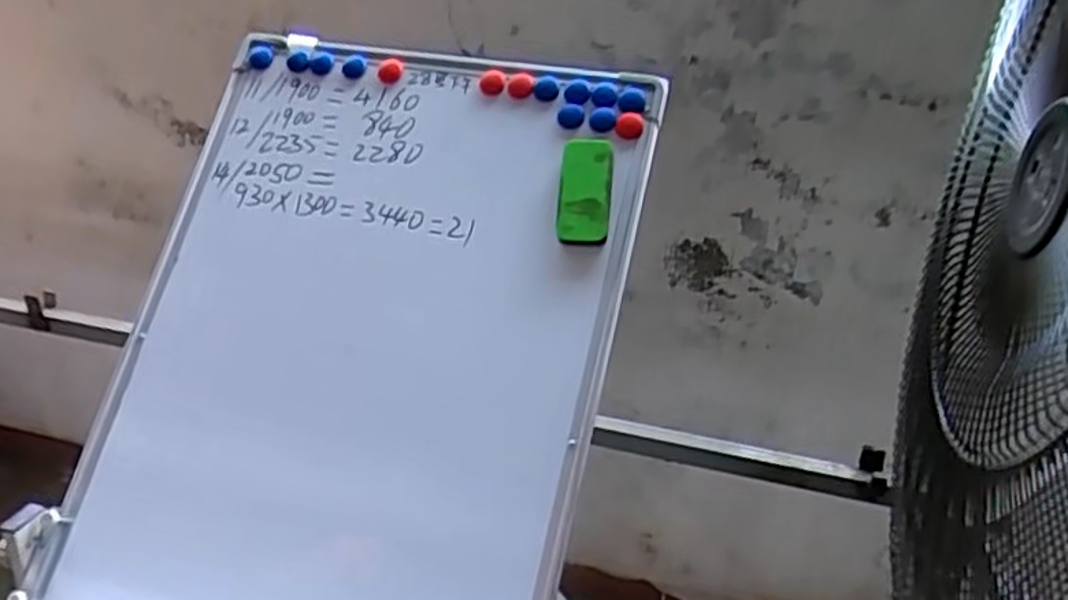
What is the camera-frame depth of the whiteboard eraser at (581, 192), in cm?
81.5
